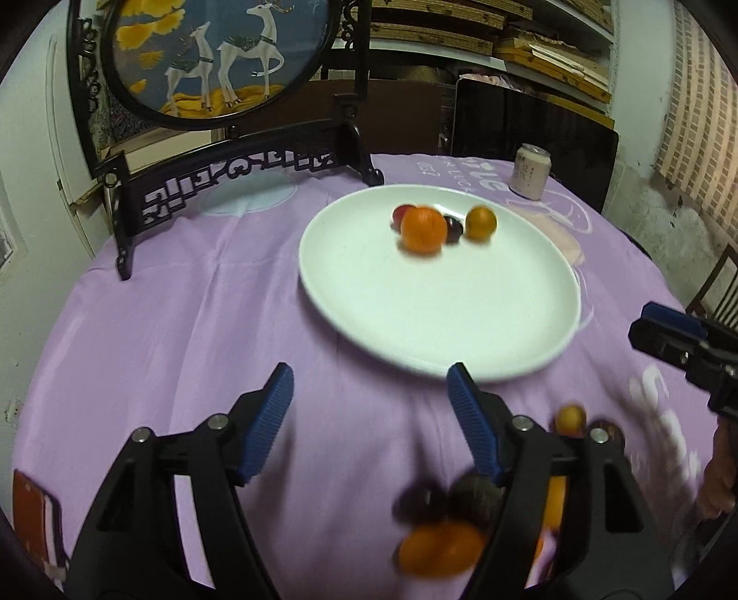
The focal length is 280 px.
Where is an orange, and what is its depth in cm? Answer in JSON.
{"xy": [424, 228], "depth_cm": 25.1}
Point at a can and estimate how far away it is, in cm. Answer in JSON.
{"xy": [531, 171], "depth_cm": 39.0}
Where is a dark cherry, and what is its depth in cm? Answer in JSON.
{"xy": [424, 503], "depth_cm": 12.4}
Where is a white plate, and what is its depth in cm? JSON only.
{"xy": [498, 307], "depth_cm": 22.8}
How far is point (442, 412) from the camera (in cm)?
16.6
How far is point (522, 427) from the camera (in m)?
0.07
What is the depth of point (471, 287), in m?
0.24
